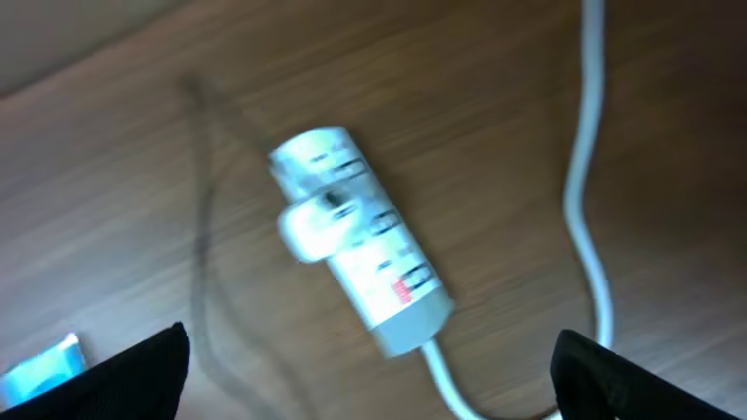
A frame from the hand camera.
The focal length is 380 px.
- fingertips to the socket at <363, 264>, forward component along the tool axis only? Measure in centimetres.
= 19.4
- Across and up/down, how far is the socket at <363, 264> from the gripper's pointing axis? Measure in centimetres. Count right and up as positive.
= [-0.6, -10.1]
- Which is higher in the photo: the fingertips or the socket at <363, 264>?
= the socket at <363, 264>
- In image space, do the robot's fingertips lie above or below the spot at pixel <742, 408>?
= above
